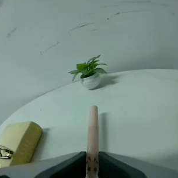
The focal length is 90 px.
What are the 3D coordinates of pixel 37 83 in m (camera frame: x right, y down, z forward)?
(-0.247, -0.036, 0.399)

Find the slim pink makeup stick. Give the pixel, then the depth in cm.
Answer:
(92, 131), 11.9 cm

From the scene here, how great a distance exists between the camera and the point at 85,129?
15.8 cm

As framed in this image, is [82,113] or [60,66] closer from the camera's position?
[82,113]

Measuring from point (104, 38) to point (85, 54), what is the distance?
8.4 centimetres

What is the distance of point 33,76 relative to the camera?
0.381 meters

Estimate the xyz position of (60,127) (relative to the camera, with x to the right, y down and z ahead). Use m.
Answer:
(-0.067, 0.089, 0.188)

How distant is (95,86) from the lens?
0.261 metres

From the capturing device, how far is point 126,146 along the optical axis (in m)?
0.104

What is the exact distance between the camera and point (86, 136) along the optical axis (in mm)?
145

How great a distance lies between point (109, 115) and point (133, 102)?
2.28 inches

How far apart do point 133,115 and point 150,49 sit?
0.855ft

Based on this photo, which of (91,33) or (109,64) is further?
(109,64)

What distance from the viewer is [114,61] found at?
305 mm

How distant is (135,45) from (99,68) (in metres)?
0.158

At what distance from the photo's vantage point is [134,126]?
12.7 centimetres

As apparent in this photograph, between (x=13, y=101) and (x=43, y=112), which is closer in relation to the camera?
(x=43, y=112)

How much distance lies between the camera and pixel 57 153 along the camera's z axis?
0.436 ft
